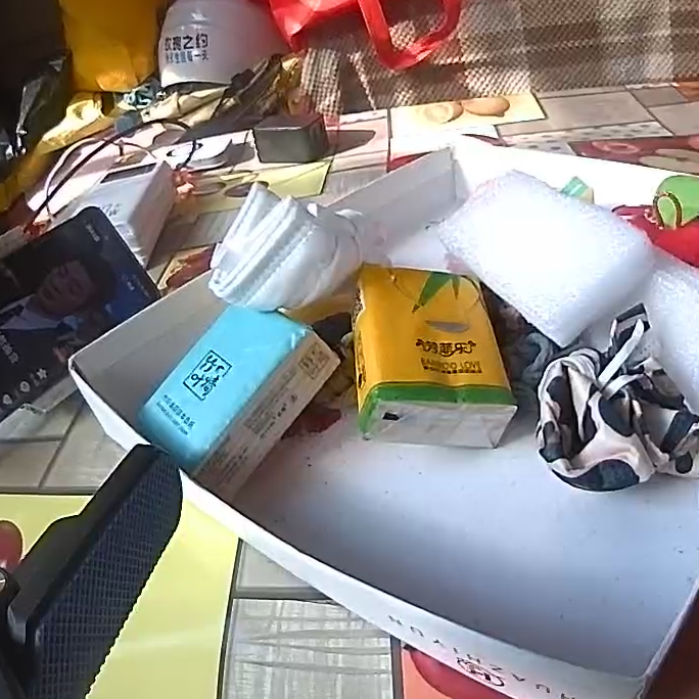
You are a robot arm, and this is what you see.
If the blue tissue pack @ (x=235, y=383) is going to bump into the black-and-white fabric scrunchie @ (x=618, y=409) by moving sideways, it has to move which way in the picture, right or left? right
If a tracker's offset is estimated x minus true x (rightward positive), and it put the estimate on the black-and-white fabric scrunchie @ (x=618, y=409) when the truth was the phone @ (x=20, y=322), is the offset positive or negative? positive
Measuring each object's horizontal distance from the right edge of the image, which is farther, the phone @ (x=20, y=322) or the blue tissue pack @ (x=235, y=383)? the phone
